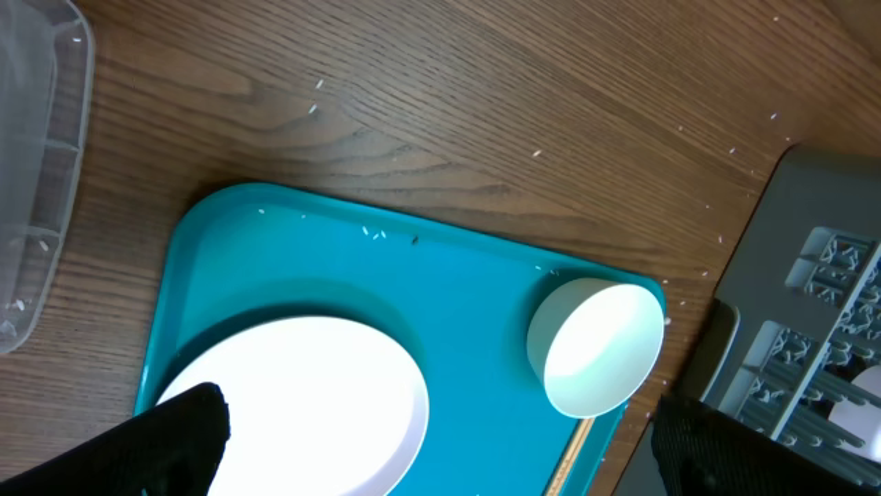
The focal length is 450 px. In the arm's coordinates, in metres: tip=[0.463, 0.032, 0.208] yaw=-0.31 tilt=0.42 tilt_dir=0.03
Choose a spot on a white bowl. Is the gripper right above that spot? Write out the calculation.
White bowl: pixel (595, 338)
Where the gripper would land: (311, 206)
Offset right in the image ≈ 0.235 m
Offset up in the image ≈ -0.137 m
Image right, in the arm's axes = (cos(yaw), sin(yaw)) = (cos(-0.31), sin(-0.31)) = (0.952, -0.305)
Image up, in the arm's axes = (-sin(yaw), cos(yaw)) = (0.305, 0.952)
Move = offset right × image right + offset up × image up = 0.235 × (0.952, -0.305) + (-0.137) × (0.305, 0.952) = (0.182, -0.202) m
New position = tip + move = (0.463, 0.032) + (0.182, -0.202) = (0.645, -0.170) m
Distance to move = √(0.182² + (-0.202)²) = 0.272 m
Lined up (within 0.02 m)? 0.272 ≥ 0.02, so no
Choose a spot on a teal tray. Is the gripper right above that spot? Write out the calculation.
Teal tray: pixel (277, 256)
Where the gripper would land: (311, 206)
Offset right in the image ≈ -0.023 m
Offset up in the image ≈ -0.031 m
Image right, in the arm's axes = (cos(yaw), sin(yaw)) = (cos(-0.31), sin(-0.31)) = (0.952, -0.305)
Image up, in the arm's axes = (-sin(yaw), cos(yaw)) = (0.305, 0.952)
Move = offset right × image right + offset up × image up = -0.023 × (0.952, -0.305) + (-0.031) × (0.305, 0.952) = (-0.031, -0.022) m
New position = tip + move = (0.463, 0.032) + (-0.031, -0.022) = (0.432, 0.010) m
Distance to move = √((-0.031)² + (-0.022)²) = 0.038 m
Lined up (within 0.02 m)? 0.038 ≥ 0.02, so no
